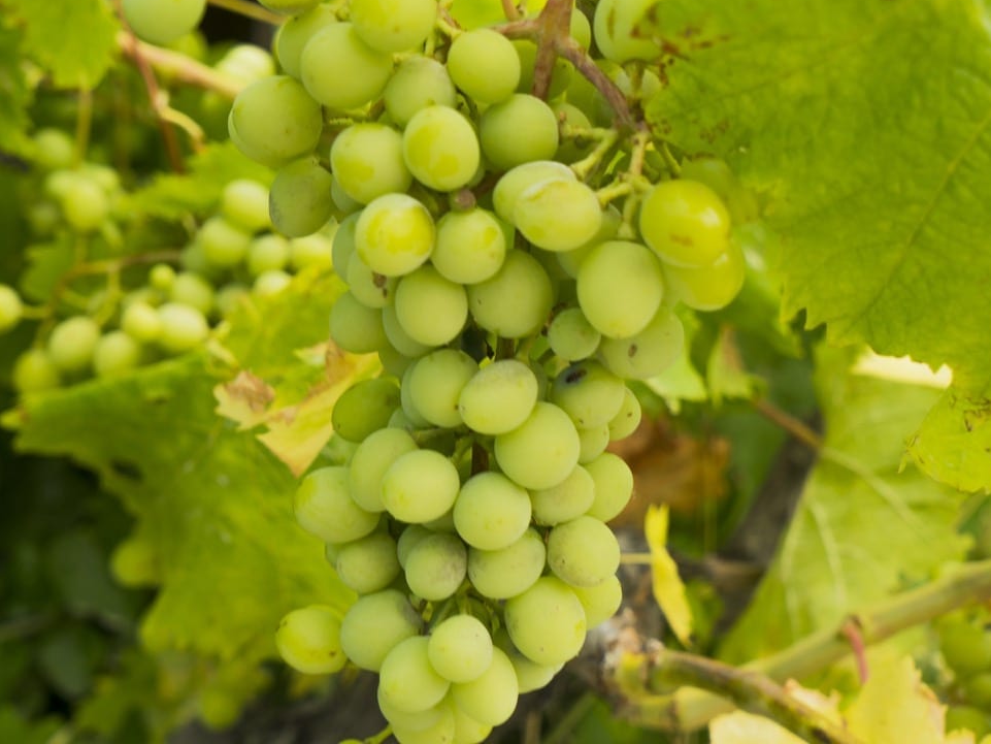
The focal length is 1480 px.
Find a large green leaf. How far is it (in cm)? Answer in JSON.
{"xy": [198, 491], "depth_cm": 37.1}
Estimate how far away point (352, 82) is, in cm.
23.4
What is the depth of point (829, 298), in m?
0.248
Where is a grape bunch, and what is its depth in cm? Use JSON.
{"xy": [134, 280], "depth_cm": 42.5}
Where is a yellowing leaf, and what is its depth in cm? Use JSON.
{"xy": [667, 575], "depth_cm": 35.4}
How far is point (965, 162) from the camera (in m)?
0.235
